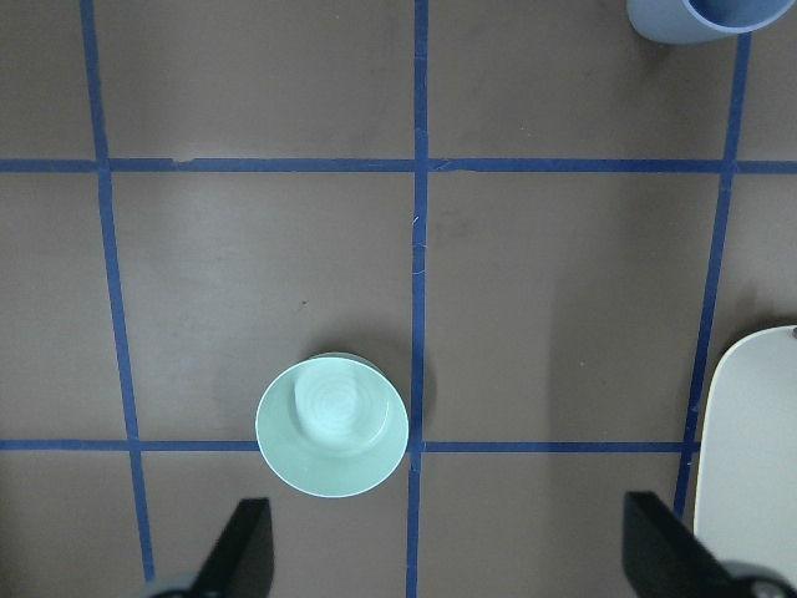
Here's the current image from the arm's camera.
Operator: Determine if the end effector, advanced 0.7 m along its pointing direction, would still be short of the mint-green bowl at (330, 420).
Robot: no
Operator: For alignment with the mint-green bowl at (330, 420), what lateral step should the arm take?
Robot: Taken left-right from the claw, the mint-green bowl at (330, 420) is located 0.074 m left.
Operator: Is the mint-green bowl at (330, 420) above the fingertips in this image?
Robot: Yes.
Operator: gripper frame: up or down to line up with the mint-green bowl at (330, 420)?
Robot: In the gripper frame, the vertical direction toward the mint-green bowl at (330, 420) is down.
